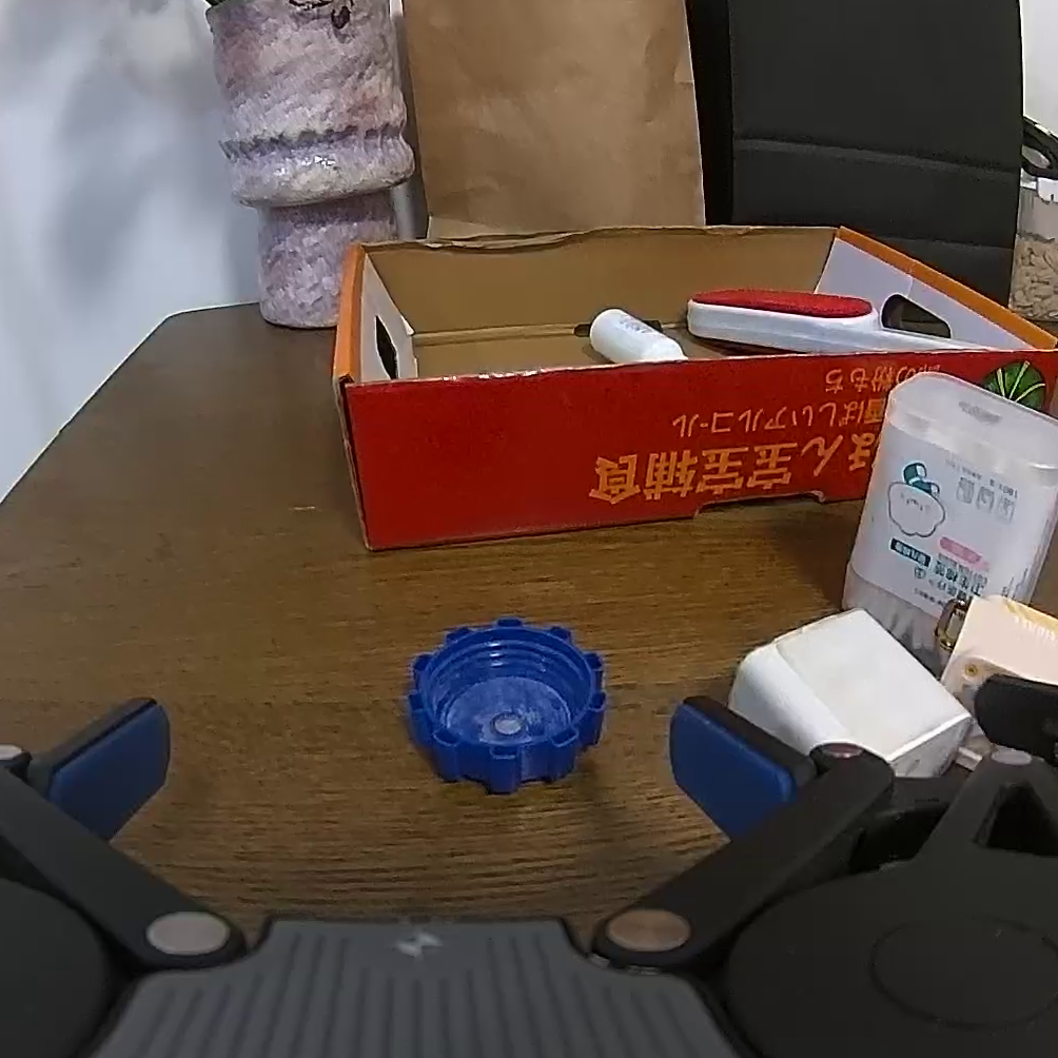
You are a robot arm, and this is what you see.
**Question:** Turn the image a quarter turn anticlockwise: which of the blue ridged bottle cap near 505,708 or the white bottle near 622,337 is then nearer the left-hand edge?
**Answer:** the white bottle

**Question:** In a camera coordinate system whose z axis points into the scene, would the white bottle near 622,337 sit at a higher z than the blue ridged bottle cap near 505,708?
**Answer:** yes

